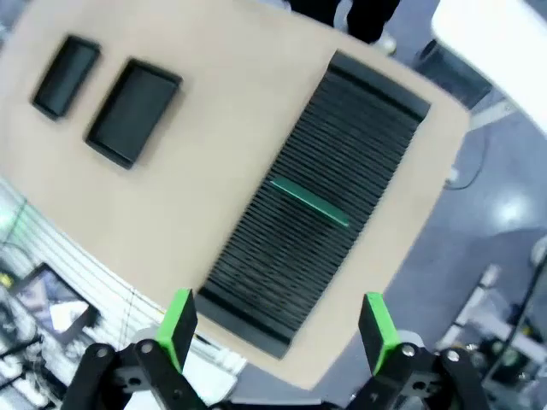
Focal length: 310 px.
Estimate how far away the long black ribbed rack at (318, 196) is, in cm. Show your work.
Real size ≈ 17.3 cm
Opposite edges: (264, 179), (359, 233)
Size in the image = √((359 − 264)² + (233 − 179)²) = 109 px
Distance = focal length × real size ÷ size in the image = 310 × 17.3 ÷ 109 = 49.2 cm
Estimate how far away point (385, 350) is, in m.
0.10
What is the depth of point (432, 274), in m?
1.37
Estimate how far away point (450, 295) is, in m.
1.35
